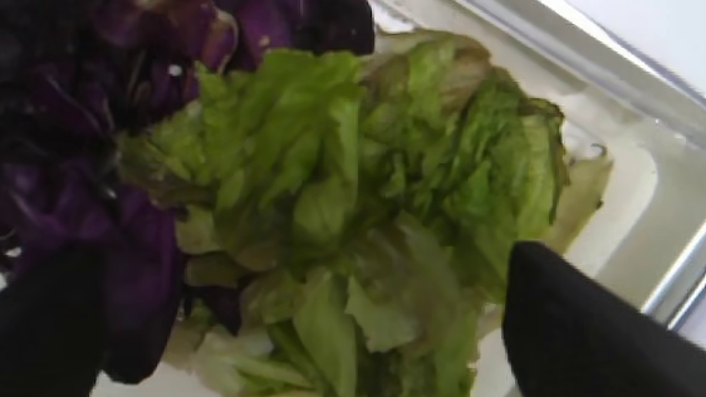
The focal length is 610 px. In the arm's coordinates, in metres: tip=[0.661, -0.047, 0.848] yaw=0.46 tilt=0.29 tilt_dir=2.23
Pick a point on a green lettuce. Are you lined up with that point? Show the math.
Green lettuce: at (324, 176)
Going straight down, the gripper lands at: (312, 247)
Offset right in the image ~ 0.002 m
Offset up in the image ~ 0.018 m
Image right, in the arm's axes = (cos(yaw), sin(yaw)) = (cos(0.46), sin(0.46)) = (0.896, 0.444)
Image up, in the arm's axes = (-sin(yaw), cos(yaw)) = (-0.444, 0.896)
Move = offset right * image right + offset up * image up = 0.002 * (0.896, 0.444) + 0.018 * (-0.444, 0.896) = (-0.006, 0.017) m
Target = tip + move = (0.661, -0.047) + (-0.006, 0.017) = (0.655, -0.030) m
Distance to move = sqrt((-0.006)**2 + 0.017**2) = 0.018 m
Lined up (within 0.02 m)? 0.018 < 0.02, so yes
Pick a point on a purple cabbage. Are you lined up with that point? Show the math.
Purple cabbage: at (65, 27)
Going straight down, the gripper lands at: (312, 247)
Offset right in the image ~ -0.064 m
Offset up in the image ~ 0.052 m
Image right, in the arm's axes = (cos(yaw), sin(yaw)) = (cos(0.46), sin(0.46)) = (0.896, 0.444)
Image up, in the arm's axes = (-sin(yaw), cos(yaw)) = (-0.444, 0.896)
Move = offset right * image right + offset up * image up = -0.064 * (0.896, 0.444) + 0.052 * (-0.444, 0.896) = (-0.080, 0.018) m
Target = tip + move = (0.661, -0.047) + (-0.080, 0.018) = (0.581, -0.029) m
Distance to move = sqrt((-0.080)**2 + 0.018**2) = 0.082 m
Lined up (within 0.02 m)? 0.082 >= 0.02, so no
